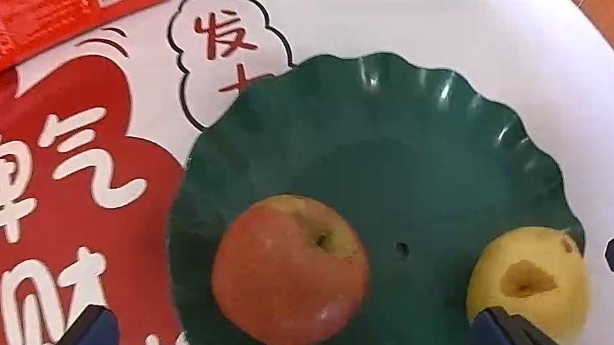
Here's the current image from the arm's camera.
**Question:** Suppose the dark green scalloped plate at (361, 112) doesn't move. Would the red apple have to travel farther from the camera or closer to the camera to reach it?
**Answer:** farther

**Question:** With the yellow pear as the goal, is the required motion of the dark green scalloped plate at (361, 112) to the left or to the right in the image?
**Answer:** right

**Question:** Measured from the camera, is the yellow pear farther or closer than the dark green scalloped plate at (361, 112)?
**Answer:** closer

